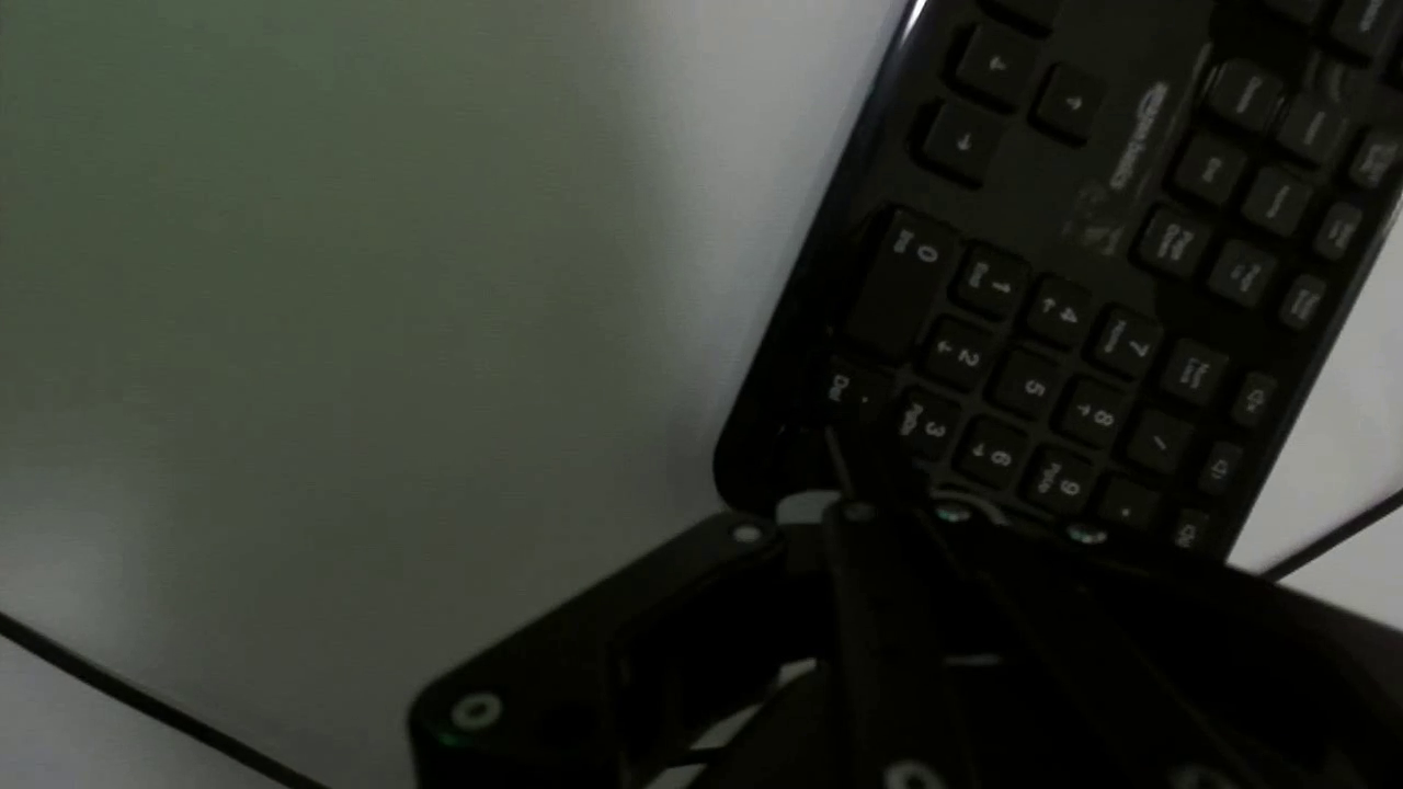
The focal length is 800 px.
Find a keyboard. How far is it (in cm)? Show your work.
Location: (1103, 220)
Edge pixels: (811, 229), (1361, 284)
Size in pixels = sqrt((1361 - 811)^2 + (284 - 229)^2) = 553 px
Actual size: about 14.0 cm
Depth = focal length * actual size / size in pixels = 800 * 14.0 / 553 = 20.3 cm
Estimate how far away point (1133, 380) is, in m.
0.201
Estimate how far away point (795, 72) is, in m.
0.196
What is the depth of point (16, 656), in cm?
19.4
